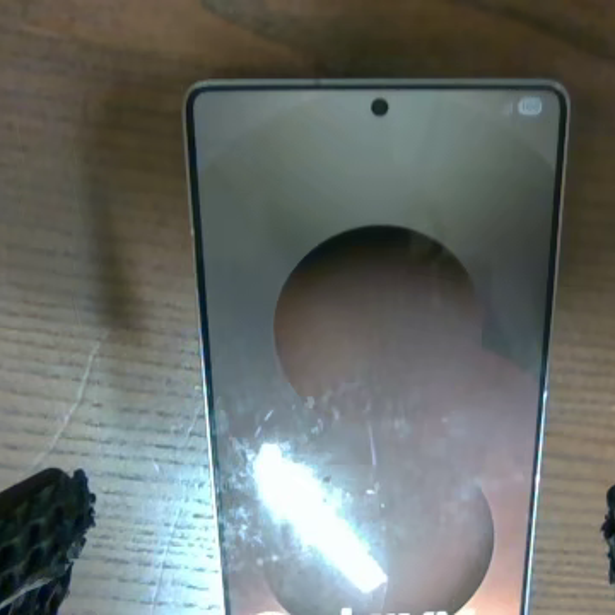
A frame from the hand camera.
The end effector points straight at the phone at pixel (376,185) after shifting seven millimetres to the right and forty-three millimetres up.
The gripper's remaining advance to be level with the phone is fifty millimetres.
